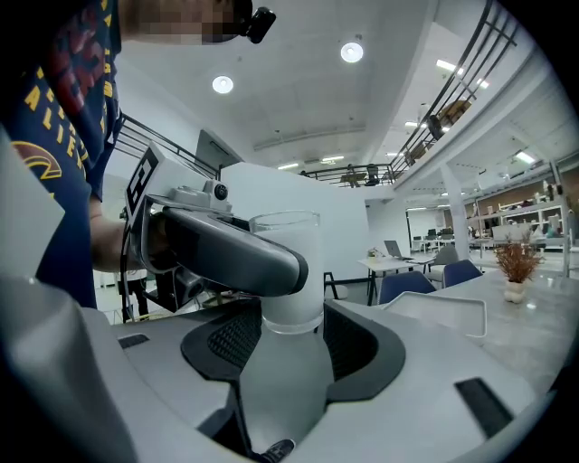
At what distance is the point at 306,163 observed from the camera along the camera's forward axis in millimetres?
7315

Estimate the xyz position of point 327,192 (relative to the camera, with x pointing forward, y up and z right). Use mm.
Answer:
(3197, 1009, 909)

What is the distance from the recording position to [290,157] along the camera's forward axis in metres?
7.178

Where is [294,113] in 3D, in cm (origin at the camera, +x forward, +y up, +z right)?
(446.0, 484.6, 18.6)

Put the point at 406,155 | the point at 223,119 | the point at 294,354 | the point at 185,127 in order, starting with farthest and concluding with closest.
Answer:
the point at 223,119 > the point at 406,155 > the point at 185,127 > the point at 294,354

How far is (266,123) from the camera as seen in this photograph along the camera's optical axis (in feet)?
15.902

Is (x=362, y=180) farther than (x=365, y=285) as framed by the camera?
Yes

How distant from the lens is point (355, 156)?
22.789 feet

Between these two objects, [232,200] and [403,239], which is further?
[403,239]

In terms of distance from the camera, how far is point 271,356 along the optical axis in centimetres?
107.4

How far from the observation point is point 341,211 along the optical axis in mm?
3133

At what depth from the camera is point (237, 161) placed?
602.2 centimetres

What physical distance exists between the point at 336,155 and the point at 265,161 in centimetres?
409.0

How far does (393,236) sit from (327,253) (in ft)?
12.712

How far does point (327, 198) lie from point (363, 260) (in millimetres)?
1953

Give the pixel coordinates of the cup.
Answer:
(294, 311)

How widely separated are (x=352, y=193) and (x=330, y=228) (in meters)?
1.032

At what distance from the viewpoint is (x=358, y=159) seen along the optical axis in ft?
23.149
